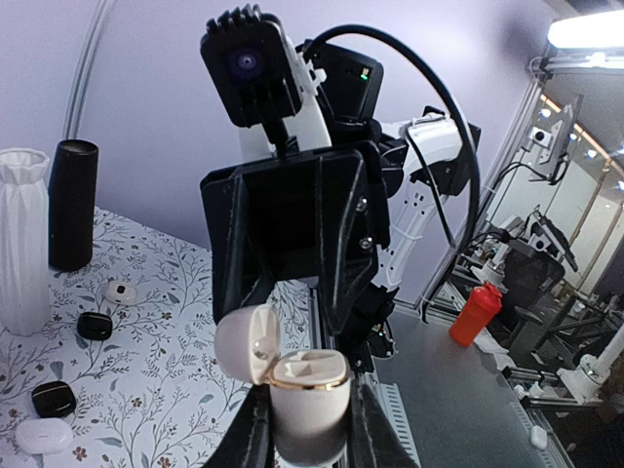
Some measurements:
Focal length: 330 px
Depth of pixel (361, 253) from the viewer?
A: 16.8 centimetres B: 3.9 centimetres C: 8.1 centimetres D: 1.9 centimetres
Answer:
A
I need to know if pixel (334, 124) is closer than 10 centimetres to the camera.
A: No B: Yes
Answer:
A
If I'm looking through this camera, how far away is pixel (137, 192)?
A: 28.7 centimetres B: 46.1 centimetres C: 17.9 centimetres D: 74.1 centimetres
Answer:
D
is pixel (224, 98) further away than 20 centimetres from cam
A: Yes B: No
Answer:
B
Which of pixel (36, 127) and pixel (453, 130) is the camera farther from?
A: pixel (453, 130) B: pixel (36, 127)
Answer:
B
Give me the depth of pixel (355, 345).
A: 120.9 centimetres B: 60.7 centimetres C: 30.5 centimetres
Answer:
B
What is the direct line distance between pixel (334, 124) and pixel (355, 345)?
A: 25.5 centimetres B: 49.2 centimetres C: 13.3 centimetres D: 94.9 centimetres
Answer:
B
